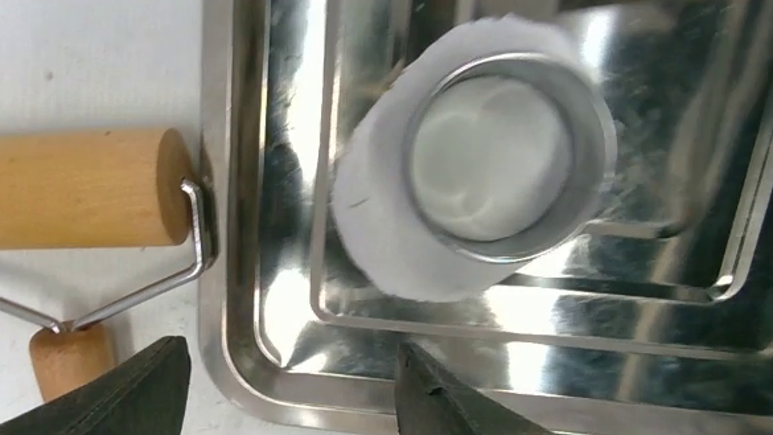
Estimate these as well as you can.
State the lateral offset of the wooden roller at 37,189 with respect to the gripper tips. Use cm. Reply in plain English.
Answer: The left/right displacement of the wooden roller at 37,189 relative to the tool tip is 8.3 cm left.
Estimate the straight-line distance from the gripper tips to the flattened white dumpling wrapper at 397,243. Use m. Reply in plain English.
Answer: Measured at the fingertips, my distance to the flattened white dumpling wrapper at 397,243 is 0.082 m.
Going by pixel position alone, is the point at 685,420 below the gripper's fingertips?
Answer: Yes.
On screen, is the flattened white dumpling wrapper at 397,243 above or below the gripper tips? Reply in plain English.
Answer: The flattened white dumpling wrapper at 397,243 appears above the gripper tips in the photo.
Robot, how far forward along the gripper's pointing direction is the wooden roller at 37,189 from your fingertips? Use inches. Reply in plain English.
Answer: The along-axis distance from the fingertips to the wooden roller at 37,189 works out to 2.3 in.
